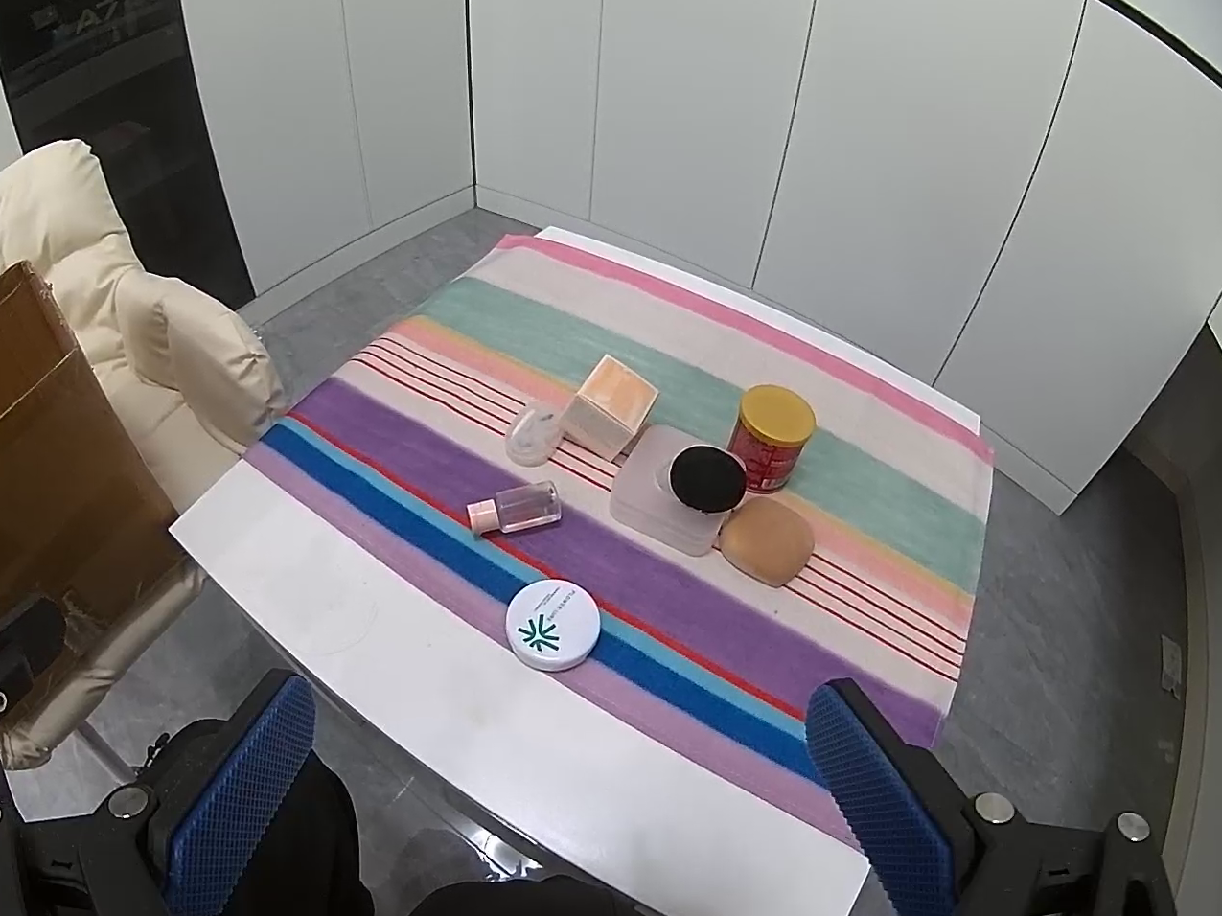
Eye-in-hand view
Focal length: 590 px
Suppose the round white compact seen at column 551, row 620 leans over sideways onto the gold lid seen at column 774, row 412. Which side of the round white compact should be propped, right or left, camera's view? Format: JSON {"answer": "right"}
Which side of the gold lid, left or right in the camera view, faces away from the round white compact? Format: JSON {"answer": "right"}
